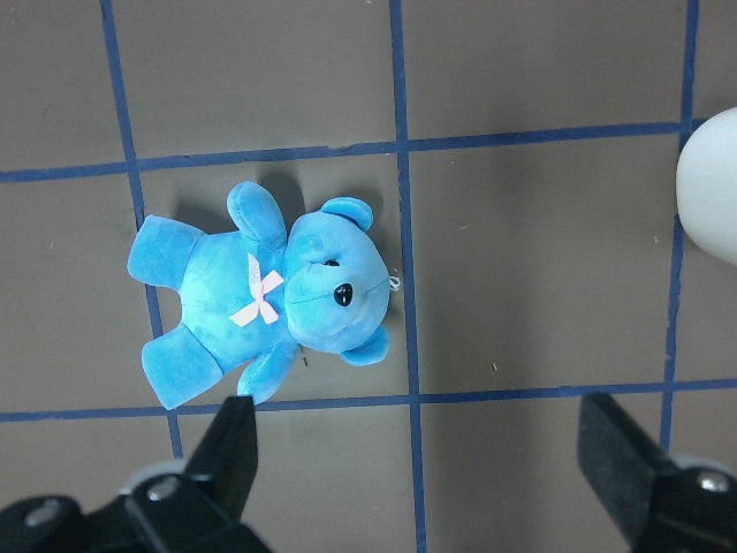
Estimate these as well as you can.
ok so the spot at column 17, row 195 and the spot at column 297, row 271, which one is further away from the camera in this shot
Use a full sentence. Of the spot at column 17, row 195 and the spot at column 297, row 271, the one sitting further away is the spot at column 17, row 195.
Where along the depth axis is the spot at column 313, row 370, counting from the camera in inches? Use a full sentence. The spot at column 313, row 370 lies at roughly 19.4 inches from the camera.
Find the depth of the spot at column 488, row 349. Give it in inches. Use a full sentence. The depth of the spot at column 488, row 349 is 19.1 inches.
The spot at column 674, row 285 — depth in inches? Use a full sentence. Measured from the camera, the spot at column 674, row 285 is 18.6 inches away.
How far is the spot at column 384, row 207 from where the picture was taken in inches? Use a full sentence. Seen from the camera, the spot at column 384, row 207 lies at a depth of 18.4 inches.
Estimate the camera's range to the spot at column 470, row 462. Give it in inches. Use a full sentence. The spot at column 470, row 462 appears at a camera distance of 19.9 inches.
